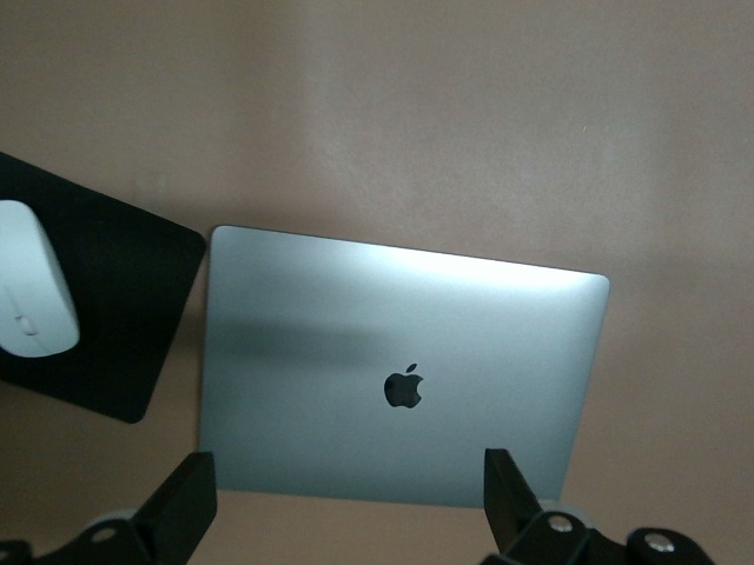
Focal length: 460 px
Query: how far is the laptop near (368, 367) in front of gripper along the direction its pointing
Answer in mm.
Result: Close to 188 millimeters.
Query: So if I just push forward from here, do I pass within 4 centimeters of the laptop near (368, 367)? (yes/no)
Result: yes
